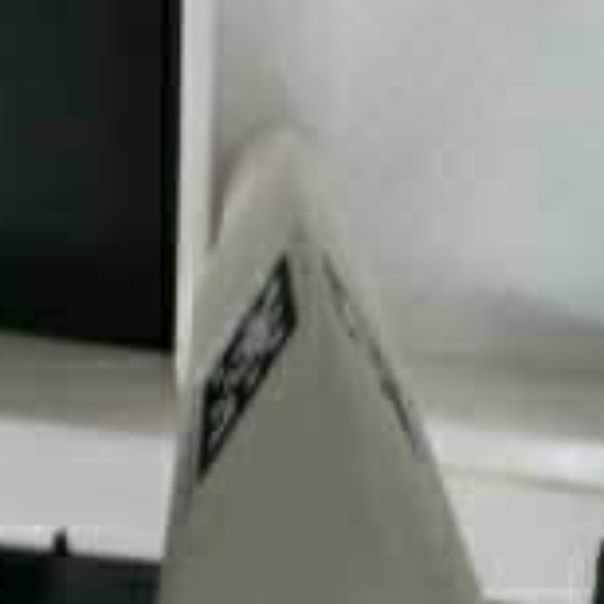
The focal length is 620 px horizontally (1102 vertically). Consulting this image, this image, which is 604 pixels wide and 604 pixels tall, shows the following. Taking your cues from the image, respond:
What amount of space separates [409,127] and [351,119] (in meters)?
0.017

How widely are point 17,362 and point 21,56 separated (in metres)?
0.047

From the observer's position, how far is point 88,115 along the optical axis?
0.556 feet

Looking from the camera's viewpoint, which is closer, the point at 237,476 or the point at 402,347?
the point at 237,476

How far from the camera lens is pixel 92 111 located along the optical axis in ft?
0.555

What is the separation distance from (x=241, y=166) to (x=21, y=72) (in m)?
0.061

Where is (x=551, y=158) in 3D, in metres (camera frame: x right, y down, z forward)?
(0.072, -0.023, 0.180)

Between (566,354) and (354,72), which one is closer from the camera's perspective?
(354,72)

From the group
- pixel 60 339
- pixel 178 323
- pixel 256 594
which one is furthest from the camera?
pixel 60 339

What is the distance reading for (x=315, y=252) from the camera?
0.106m

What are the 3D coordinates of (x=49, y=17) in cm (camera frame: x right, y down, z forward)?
(-6.8, -4.3, 16.4)

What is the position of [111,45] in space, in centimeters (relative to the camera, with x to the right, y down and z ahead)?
(-5.2, -3.9, 16.6)

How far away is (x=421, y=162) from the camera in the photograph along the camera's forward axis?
0.178m

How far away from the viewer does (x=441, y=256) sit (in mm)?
184

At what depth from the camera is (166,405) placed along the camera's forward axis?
16.7 cm

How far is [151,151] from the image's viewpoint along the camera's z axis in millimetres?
172

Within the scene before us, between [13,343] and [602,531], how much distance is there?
16.9 cm

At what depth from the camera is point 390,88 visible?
0.173 metres

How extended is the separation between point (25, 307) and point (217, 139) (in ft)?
0.205

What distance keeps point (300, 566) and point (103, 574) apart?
0.145 meters

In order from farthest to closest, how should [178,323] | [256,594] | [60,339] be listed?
[60,339] → [178,323] → [256,594]

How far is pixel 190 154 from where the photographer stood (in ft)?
0.480

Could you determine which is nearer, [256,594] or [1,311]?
[256,594]
